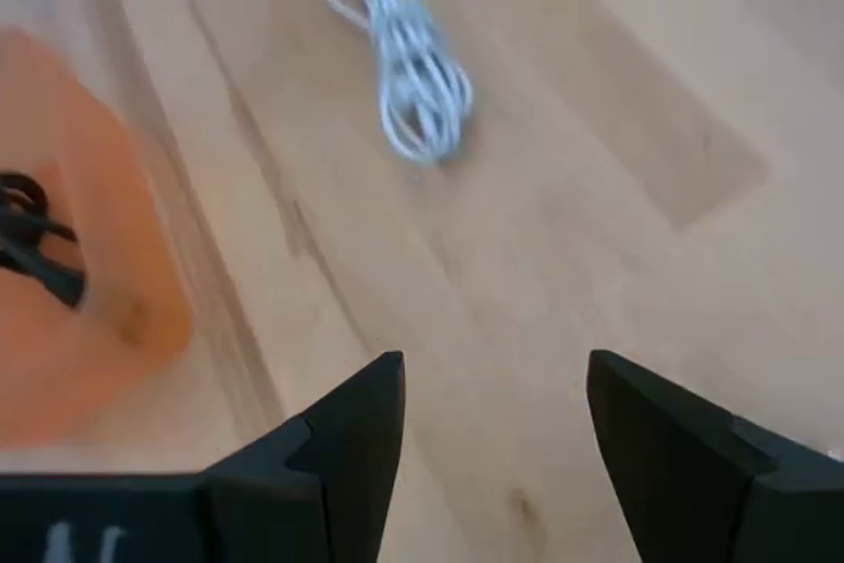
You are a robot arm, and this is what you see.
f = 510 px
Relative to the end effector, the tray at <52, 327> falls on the left.
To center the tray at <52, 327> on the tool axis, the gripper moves 21.8 cm left and 5.8 cm down.
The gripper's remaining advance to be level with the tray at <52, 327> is 14.1 cm.
